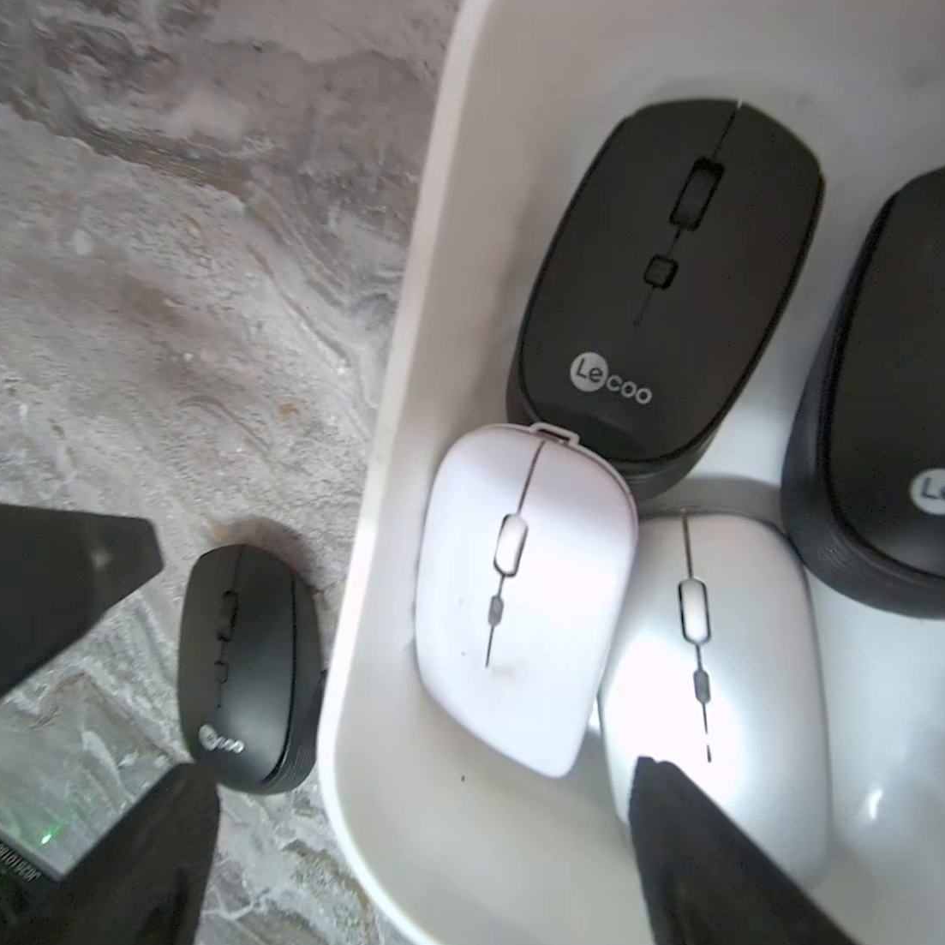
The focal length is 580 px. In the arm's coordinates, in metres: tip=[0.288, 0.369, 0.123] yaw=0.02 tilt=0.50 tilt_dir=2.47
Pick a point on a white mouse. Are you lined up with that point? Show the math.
White mouse: at (519, 597)
Where the gripper would land: (526, 631)
Error right in the picture: about -0.002 m
Error up in the picture: about 0.009 m
Picture right, in the arm's axes = (cos(yaw), sin(yaw)) = (cos(0.02), sin(0.02)) = (1.000, 0.020)
Picture up, in the arm's axes = (-sin(yaw), cos(yaw)) = (-0.020, 1.000)
Move = error right * picture right + error up * picture up = -0.002 * (1.000, 0.020) + 0.009 * (-0.020, 1.000) = (-0.002, 0.009) m
New position = tip + move = (0.288, 0.369) + (-0.002, 0.009) = (0.286, 0.378) m
Distance to move = sqrt((-0.002)^2 + 0.009^2) = 0.009 m
Lined up (within 0.02 m)? 0.009 < 0.02, so yes
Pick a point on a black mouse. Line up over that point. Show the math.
Black mouse: at (248, 668)
Where the gripper would land: (526, 631)
Error right in the picture: about -0.108 m
Error up in the picture: about -0.039 m
Picture right, in the arm's axes = (cos(yaw), sin(yaw)) = (cos(0.02), sin(0.02)) = (1.000, 0.020)
Picture up, in the arm's axes = (-sin(yaw), cos(yaw)) = (-0.020, 1.000)
Move = error right * picture right + error up * picture up = -0.108 * (1.000, 0.020) + (-0.039) * (-0.020, 1.000) = (-0.107, -0.041) m
New position = tip + move = (0.288, 0.369) + (-0.107, -0.041) = (0.181, 0.328) m
Distance to move = sqrt((-0.107)^2 + (-0.041)^2) = 0.115 m
Lined up to begin with (within 0.02 m)? 0.115 >= 0.02, so no
